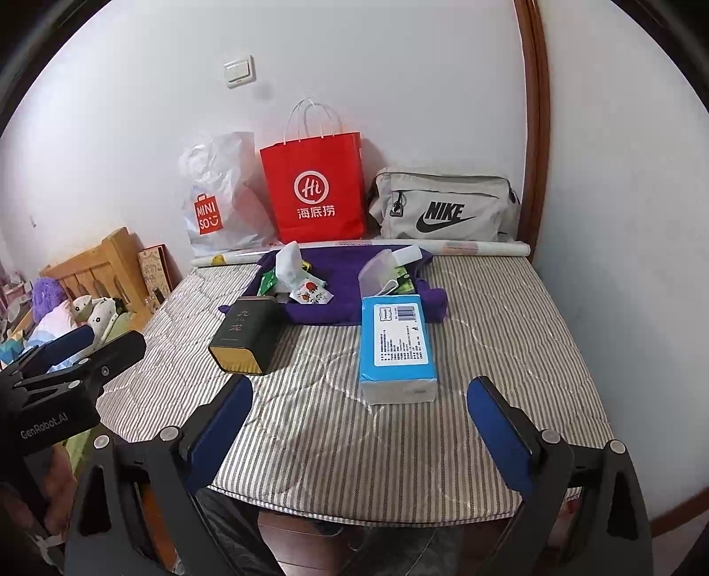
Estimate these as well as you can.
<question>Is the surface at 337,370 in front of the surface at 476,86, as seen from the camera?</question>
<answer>yes</answer>
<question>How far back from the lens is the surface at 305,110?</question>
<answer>The camera sees the surface at 305,110 at a depth of 23.0 inches.</answer>
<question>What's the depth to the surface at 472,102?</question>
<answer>The picture puts the surface at 472,102 at a depth of 21.2 inches.</answer>
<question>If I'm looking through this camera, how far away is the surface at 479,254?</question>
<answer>The z-distance from the camera to the surface at 479,254 is 23.3 inches.</answer>
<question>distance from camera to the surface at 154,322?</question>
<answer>Relative to the camera, the surface at 154,322 sits at a depth of 20.1 inches.</answer>
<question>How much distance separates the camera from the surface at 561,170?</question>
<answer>The surface at 561,170 lies at roughly 19.7 inches from the camera.</answer>
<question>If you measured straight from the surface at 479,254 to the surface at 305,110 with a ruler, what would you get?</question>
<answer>The estimated distance from the surface at 305,110 to the surface at 479,254 is 22.9 inches.</answer>
